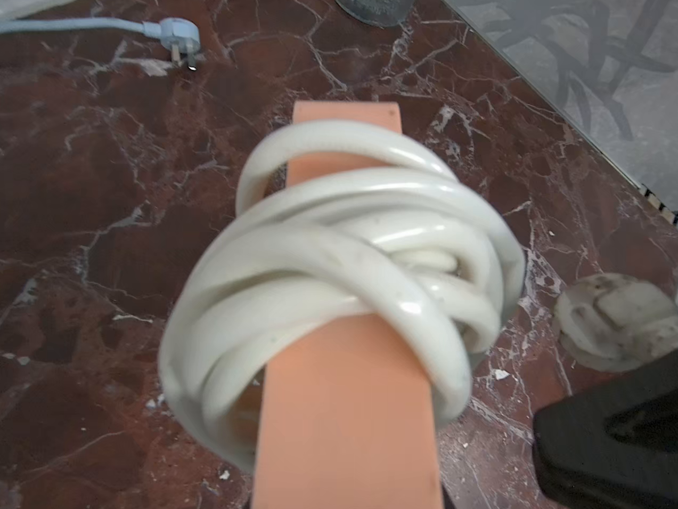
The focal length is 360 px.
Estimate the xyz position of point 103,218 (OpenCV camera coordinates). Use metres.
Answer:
(-0.196, -0.027, 0.309)

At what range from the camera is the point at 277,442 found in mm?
57

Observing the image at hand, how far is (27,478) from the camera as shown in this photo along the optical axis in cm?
23.0

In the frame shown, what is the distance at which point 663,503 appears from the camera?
65 millimetres

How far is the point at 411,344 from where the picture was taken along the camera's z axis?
63mm

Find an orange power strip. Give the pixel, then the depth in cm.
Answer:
[344, 429], 5.8 cm

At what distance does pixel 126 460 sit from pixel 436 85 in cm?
51.3

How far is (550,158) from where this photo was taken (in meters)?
0.51

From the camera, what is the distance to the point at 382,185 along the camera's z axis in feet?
0.24

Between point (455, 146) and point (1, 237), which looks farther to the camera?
point (455, 146)

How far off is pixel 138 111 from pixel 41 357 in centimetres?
22.1

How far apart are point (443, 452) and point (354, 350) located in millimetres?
296

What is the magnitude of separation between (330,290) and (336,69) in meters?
0.45

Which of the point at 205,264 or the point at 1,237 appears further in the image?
the point at 1,237

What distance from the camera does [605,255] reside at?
0.46 meters

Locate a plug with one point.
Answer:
(173,37)

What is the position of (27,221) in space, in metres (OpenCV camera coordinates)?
(-0.245, -0.023, 0.293)

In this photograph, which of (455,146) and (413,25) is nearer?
(455,146)

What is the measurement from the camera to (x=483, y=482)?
11.93 inches
